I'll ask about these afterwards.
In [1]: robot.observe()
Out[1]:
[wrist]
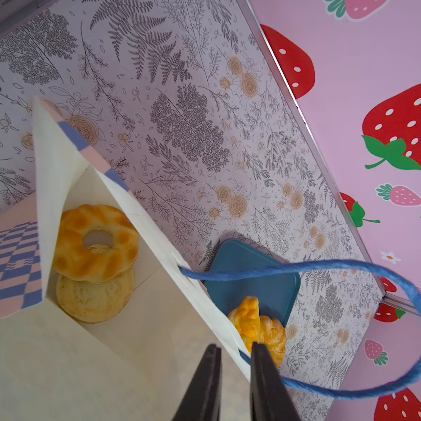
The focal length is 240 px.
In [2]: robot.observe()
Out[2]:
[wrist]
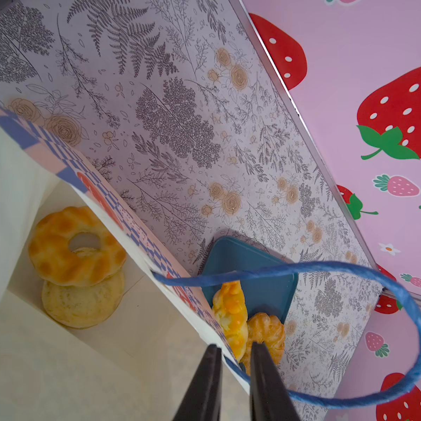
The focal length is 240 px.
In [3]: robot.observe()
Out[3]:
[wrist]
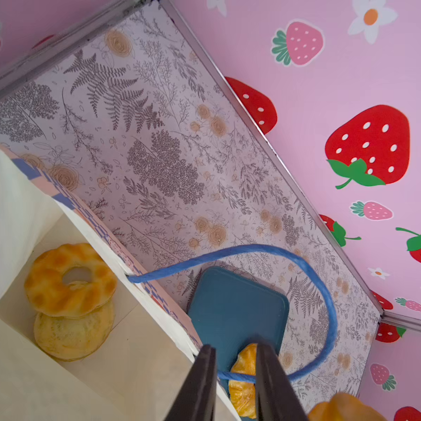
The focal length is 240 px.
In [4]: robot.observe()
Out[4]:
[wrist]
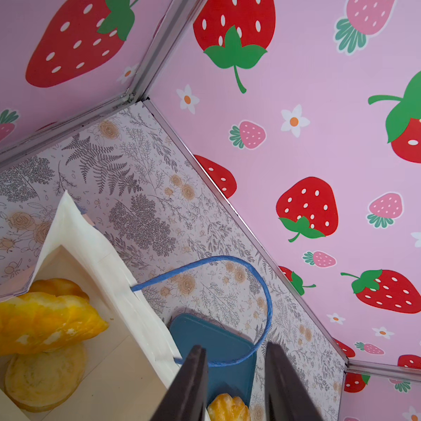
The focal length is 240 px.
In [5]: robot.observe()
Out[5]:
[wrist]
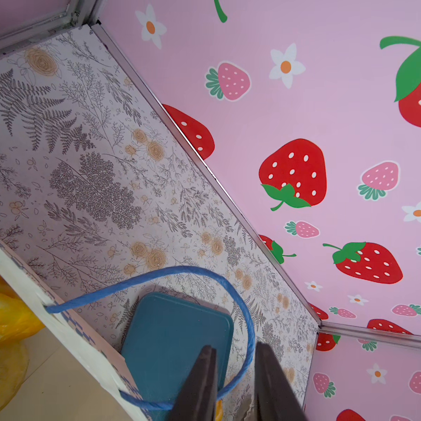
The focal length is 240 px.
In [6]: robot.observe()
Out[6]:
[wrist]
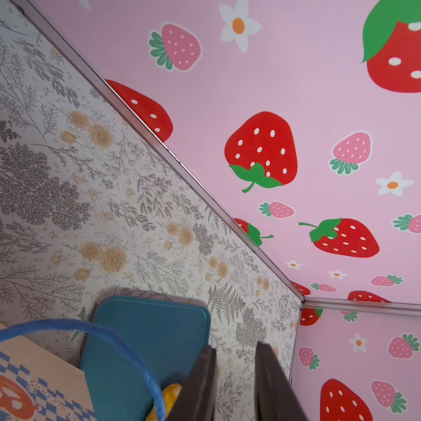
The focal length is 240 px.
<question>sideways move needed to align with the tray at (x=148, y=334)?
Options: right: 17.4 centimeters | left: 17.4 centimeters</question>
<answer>left: 17.4 centimeters</answer>
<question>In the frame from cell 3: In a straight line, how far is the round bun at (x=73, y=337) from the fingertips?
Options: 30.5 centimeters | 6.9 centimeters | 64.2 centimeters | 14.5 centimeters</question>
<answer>30.5 centimeters</answer>
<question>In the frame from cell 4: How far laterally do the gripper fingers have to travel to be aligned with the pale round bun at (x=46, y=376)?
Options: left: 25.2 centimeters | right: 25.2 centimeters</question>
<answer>left: 25.2 centimeters</answer>
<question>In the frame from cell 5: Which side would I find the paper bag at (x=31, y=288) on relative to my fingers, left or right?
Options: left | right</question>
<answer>left</answer>
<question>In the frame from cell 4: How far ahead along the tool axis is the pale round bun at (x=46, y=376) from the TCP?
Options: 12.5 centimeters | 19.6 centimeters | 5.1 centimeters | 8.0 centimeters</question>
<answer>12.5 centimeters</answer>
